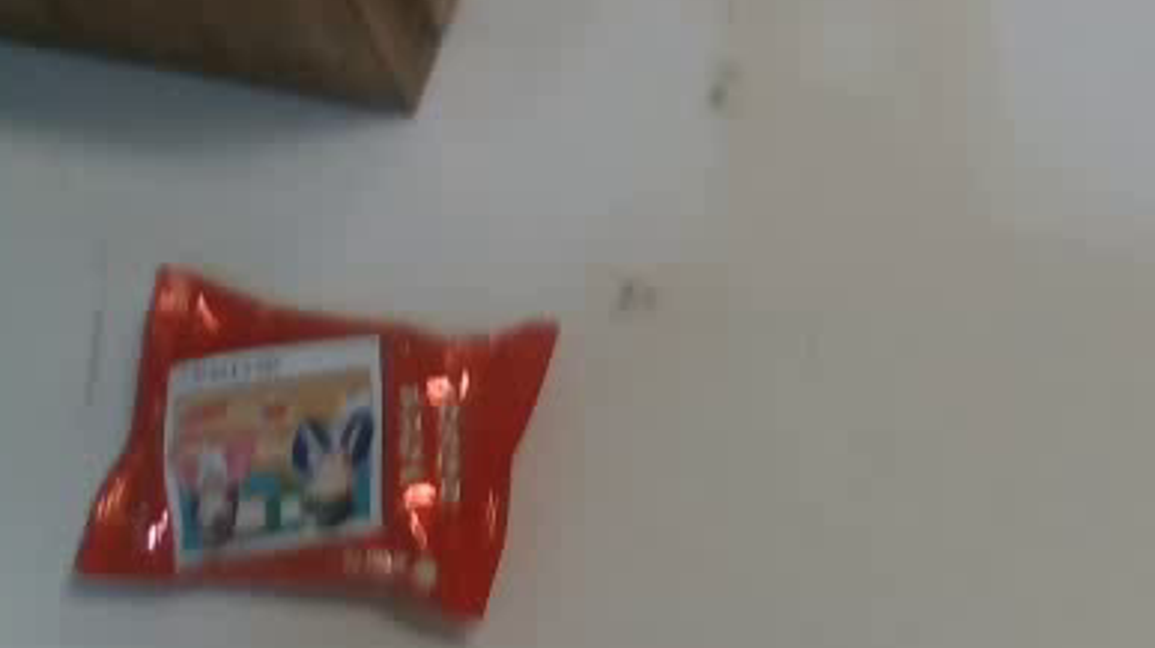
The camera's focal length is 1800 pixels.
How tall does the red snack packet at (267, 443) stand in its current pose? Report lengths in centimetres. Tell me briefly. It stands 1.8 cm high.
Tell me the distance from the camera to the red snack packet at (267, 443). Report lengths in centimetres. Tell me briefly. About 49.1 cm from the camera.
